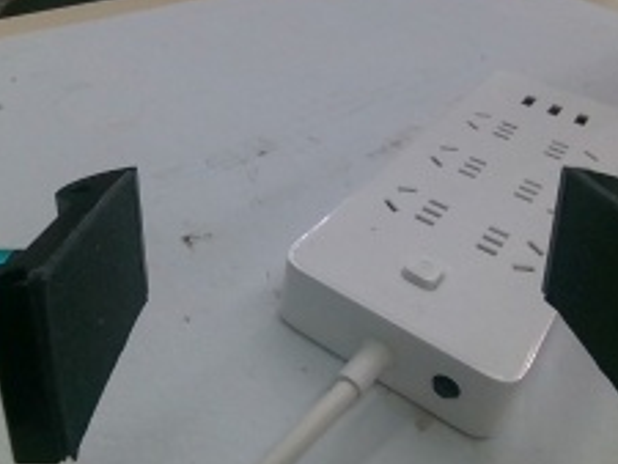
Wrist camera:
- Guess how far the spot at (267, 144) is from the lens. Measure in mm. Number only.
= 316
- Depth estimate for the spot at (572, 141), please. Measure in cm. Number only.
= 29
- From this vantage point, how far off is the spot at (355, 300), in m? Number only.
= 0.19
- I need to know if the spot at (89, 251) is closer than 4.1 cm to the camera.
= No
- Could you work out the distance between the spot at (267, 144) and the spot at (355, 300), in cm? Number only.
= 14
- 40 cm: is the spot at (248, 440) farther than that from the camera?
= No
